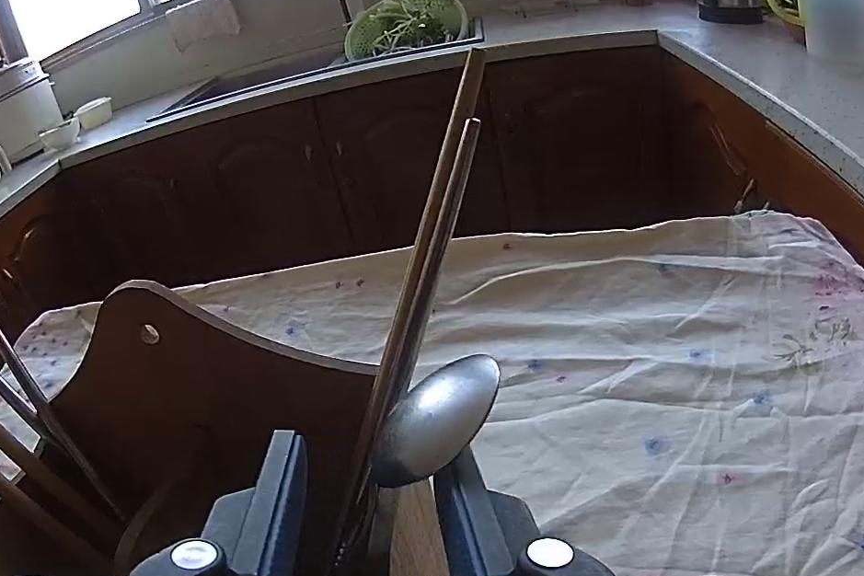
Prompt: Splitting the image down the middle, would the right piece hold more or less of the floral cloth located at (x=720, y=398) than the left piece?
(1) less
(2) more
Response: 2

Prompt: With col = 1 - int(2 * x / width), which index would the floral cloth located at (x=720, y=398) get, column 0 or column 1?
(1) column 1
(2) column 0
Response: 2

